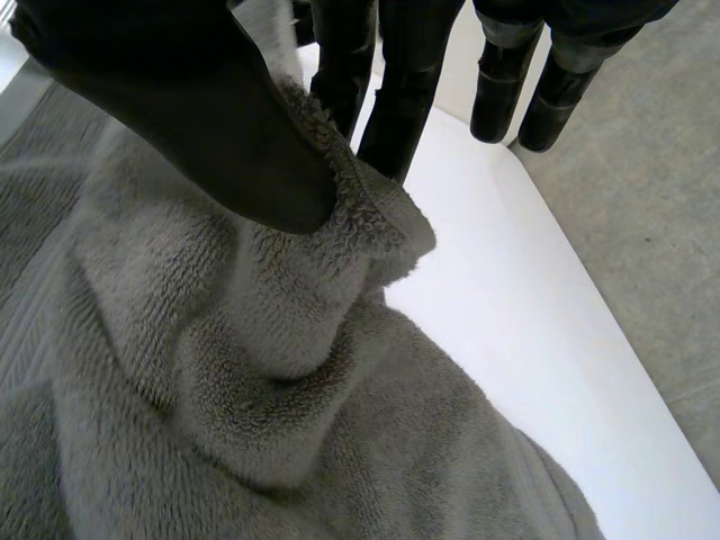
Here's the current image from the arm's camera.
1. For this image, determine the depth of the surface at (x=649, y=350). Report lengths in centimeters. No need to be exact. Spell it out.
sixty-two centimetres
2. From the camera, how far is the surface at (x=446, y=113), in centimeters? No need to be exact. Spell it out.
eighty-four centimetres
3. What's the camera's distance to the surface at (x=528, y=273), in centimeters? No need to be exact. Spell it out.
fifty-eight centimetres
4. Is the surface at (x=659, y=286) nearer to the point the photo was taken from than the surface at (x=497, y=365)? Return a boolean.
false
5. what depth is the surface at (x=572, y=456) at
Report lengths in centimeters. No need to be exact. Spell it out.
forty centimetres
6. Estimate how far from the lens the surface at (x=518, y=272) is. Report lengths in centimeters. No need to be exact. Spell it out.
fifty-seven centimetres
